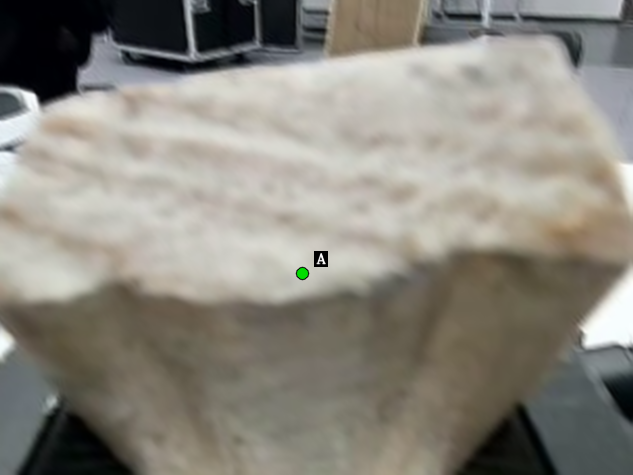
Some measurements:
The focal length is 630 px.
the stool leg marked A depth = 0.045 metres
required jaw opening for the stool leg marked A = 0.056 metres
